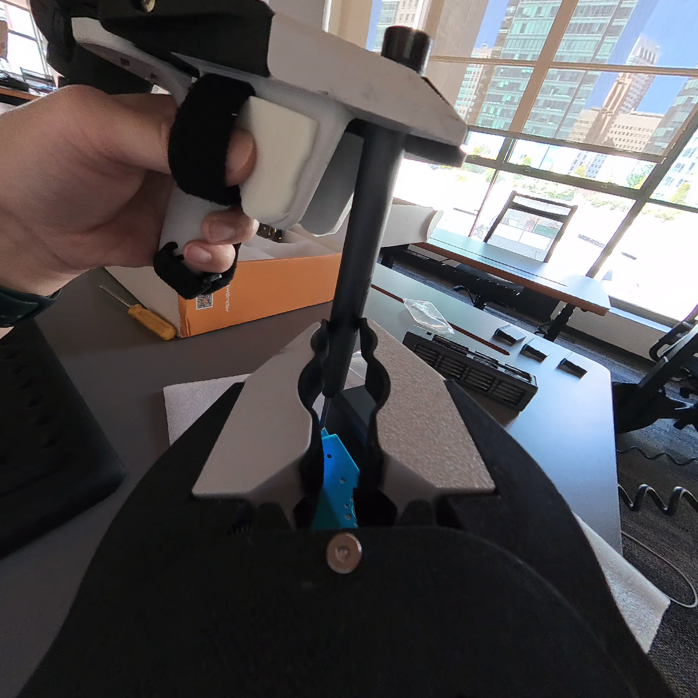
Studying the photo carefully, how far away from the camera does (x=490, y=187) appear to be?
10.184 feet

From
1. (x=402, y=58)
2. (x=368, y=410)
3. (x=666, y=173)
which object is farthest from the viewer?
(x=666, y=173)

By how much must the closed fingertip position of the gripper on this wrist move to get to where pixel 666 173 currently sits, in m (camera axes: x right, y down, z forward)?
(2.521, -1.377, 2.173)

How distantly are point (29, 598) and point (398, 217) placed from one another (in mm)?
593

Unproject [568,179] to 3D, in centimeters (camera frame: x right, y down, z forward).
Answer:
(202.8, -157.3, 271.1)

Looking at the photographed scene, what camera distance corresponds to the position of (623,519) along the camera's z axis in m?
1.148

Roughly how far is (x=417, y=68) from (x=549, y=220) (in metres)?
2.481

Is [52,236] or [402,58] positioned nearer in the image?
[402,58]

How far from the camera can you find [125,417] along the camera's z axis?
23.3cm

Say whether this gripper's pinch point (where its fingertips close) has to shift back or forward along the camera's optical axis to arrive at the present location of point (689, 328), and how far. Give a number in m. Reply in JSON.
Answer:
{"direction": "forward", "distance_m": 1.377}

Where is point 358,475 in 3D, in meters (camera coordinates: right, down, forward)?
(0.005, 0.073, 0.168)

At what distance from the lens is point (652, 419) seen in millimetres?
1358

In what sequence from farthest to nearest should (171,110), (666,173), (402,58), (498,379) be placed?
(666,173) → (498,379) → (171,110) → (402,58)

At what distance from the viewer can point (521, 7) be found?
8.288 ft

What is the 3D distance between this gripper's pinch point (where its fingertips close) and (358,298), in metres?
0.016

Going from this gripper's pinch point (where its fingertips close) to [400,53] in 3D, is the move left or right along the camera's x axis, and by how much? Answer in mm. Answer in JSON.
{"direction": "right", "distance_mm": 18}

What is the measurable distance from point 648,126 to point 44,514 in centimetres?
380.4

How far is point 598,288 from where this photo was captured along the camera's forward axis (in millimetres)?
1395

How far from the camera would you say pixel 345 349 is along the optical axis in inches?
6.22

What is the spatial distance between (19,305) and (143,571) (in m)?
0.165

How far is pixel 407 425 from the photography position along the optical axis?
3.12 inches

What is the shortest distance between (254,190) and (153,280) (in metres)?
0.286

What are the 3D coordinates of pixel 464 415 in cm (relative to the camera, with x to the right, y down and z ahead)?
(3.2, 1.9, 8.2)

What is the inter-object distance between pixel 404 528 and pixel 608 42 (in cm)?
389.6

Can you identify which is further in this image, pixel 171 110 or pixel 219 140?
pixel 171 110

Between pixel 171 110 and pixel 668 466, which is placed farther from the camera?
pixel 668 466

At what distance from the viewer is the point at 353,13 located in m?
3.294
